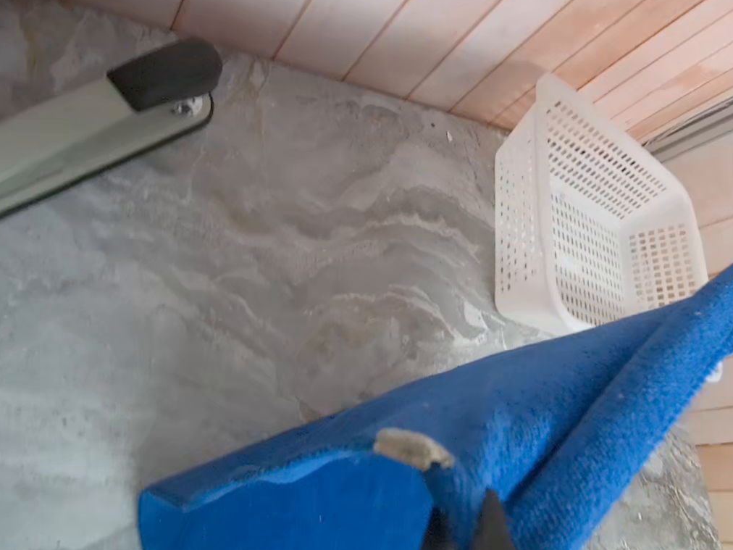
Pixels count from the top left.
Q: Which has more distance from the camera: pixel column 474, row 530 or pixel column 308, row 182? Reply in plain English.
A: Ranking pixel column 308, row 182 and pixel column 474, row 530 by depth, the farther comes out as pixel column 308, row 182.
Q: Is it more than 200 mm from the camera to pixel column 235, row 287?
A: Yes
Q: How much distance separates the camera from pixel column 345, row 126, in millimeters? A rough figure will do. Reply in plain English.
A: Looking through the camera, pixel column 345, row 126 is about 449 mm away.
Q: how far is it pixel column 345, row 126 to pixel column 308, row 182
[millimeters] A rough figure will do. Reply in plain English.
A: The vector from pixel column 345, row 126 to pixel column 308, row 182 has a length of 70 mm.
